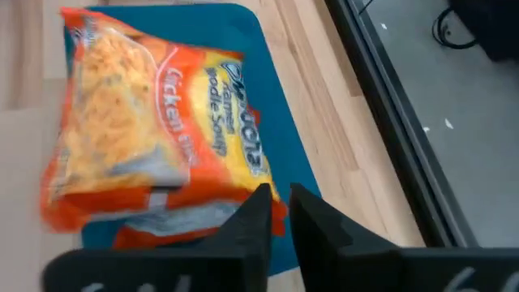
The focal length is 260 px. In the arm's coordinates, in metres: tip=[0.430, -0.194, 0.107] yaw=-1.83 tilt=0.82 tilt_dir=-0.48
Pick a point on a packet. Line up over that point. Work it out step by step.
Packet: at (159, 153)
Where the gripper would land: (240, 228)
Gap right in the picture ≈ -0.055 m
Gap up in the picture ≈ 0.020 m
Picture right, in the arm's axes = (cos(yaw), sin(yaw)) = (cos(-1.83), sin(-1.83)) = (-0.256, -0.967)
Picture up, in the arm's axes = (-sin(yaw), cos(yaw)) = (0.967, -0.256)
Move = gap right × picture right + gap up × picture up = -0.055 × (-0.256, -0.967) + 0.020 × (0.967, -0.256) = (0.033, 0.048) m
New position = tip + move = (0.430, -0.194) + (0.033, 0.048) = (0.463, -0.146) m
Distance to move = √(0.033² + 0.048²) = 0.058 m
Lined up before the move (within 0.02 m)? 0.058 ≥ 0.02, so no
